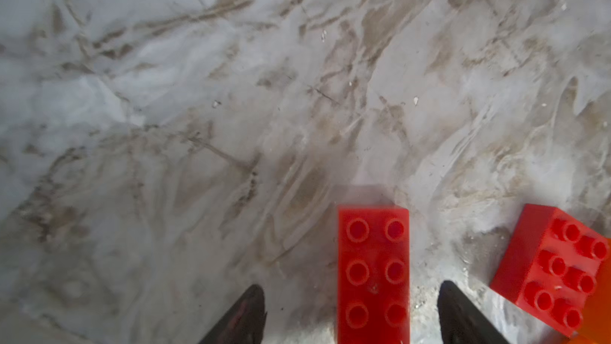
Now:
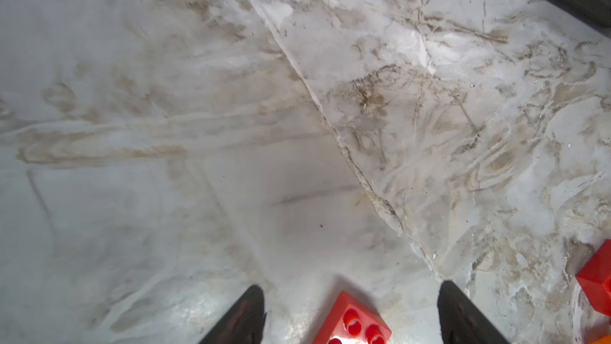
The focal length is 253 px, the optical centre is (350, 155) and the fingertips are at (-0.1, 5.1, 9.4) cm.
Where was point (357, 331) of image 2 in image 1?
out of view
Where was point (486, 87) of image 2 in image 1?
[241, 93]
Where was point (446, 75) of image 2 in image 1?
[166, 114]
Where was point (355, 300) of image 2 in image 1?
out of view
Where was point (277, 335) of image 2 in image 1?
out of view
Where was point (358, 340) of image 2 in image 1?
out of view
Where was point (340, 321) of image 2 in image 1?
out of view
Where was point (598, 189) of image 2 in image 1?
[487, 138]
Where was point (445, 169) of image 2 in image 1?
[217, 254]
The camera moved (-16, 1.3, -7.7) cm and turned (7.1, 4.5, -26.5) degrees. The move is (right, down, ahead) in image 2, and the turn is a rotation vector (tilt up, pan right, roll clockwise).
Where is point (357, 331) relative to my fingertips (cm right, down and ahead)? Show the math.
Same point in image 1: out of view, so can't triangulate
Estimated depth ≈ 14.3 cm
Right of the camera ≈ 0.4 cm
Down from the camera ≈ 9.3 cm
Offset = (right, down, depth) − fingertips = (0.4, 9.3, 14.3) − (-0.1, 5.1, 9.4) = (0.5, 4.2, 4.9) cm
Would the fingertips close on that exact spot? no
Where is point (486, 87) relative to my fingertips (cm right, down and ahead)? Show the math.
Same point in image 1: (241, 93)
Lens distortion: small
With the camera's turn undone = (241, 93) rotated by (-7.1, -4.5, 26.5) degrees = (254, 77)
Parallax in x = 254 − 486 = -232 px
Pixels from centre = 254 − 350 = -96 px
Depth = (focal length × move right − pixels from centre × move ahead) / parallax = (253 × (-16) − (-96) × (-7.7)) / (-232) = (-4048 − 739.2) / (-232) = -4787.2 / (-232) = 20.6 cm
Right of the camera ≈ 11.2 cm
Down from the camera ≈ -5.2 cm
Offset = (right, down, depth) − fingertips = (11.2, -5.2, 20.6) − (-0.1, 5.1, 9.4) = (11.3, -10.3, 11.2) cm
Would the fingertips close on that exact spot? no
